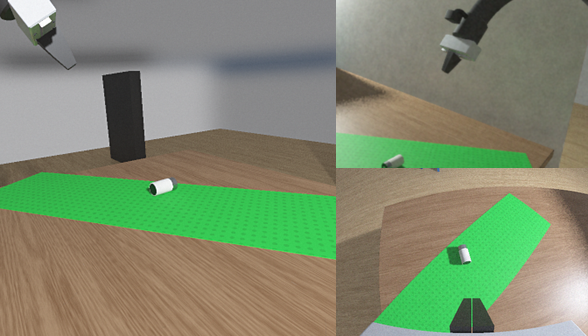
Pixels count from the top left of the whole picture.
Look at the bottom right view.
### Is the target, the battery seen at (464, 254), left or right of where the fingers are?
Left.

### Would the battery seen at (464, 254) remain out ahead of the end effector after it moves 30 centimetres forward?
No.

